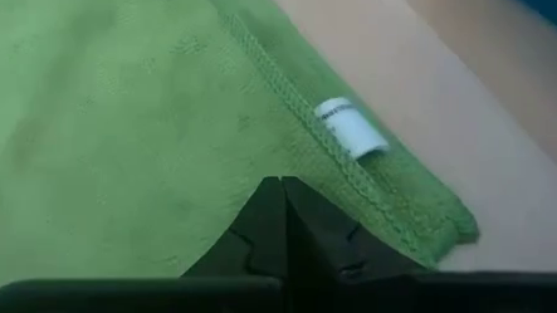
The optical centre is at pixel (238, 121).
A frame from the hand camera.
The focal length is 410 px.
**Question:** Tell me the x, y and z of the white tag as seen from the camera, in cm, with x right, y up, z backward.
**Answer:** 3.6, -0.5, -11.8

